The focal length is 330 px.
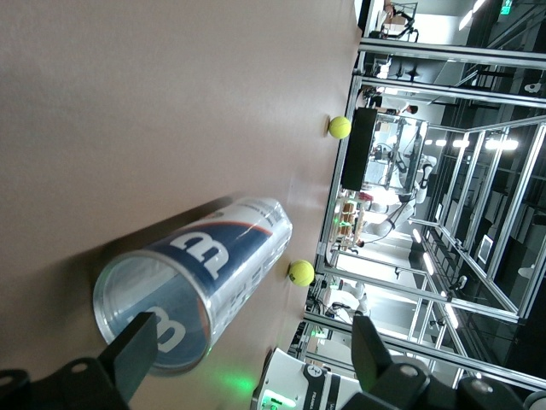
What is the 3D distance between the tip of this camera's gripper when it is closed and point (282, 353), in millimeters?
745

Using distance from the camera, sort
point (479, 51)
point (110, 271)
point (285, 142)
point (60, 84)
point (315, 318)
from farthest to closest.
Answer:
point (315, 318) → point (479, 51) → point (285, 142) → point (110, 271) → point (60, 84)

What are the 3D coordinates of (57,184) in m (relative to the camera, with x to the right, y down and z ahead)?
(-0.100, -0.011, 0.151)

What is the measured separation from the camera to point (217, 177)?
319 mm

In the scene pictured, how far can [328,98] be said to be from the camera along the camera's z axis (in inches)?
34.58

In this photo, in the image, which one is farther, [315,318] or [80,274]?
[315,318]

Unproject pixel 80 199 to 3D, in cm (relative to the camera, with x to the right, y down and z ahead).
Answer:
(-9.8, -0.5, 16.5)

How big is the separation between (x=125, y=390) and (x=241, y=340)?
17.43 inches

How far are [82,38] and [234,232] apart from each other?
0.148m

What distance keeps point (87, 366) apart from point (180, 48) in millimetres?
194

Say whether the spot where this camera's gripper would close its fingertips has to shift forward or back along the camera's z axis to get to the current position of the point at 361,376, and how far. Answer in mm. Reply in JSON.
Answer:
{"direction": "back", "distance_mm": 31}

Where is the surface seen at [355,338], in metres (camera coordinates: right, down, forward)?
(0.035, 0.057, 0.144)

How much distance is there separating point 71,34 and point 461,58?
4.615ft

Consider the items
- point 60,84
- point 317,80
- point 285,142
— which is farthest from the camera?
point 317,80

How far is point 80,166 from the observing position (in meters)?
0.161

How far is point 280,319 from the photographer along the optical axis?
0.898 metres

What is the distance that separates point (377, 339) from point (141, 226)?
163mm

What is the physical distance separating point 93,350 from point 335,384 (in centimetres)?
72.7

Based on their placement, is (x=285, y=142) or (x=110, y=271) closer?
(x=110, y=271)

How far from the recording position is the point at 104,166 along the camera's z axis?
0.176m

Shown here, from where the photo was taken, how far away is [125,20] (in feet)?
0.555

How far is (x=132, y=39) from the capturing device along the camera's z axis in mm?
176

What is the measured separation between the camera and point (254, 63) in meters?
0.347

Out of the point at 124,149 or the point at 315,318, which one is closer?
the point at 124,149

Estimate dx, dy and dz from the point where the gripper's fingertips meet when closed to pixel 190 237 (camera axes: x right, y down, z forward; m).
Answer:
(-0.046, -0.043, 0.055)

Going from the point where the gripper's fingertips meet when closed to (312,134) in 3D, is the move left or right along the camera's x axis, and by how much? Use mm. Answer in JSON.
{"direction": "right", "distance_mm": 97}

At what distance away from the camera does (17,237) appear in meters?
0.138
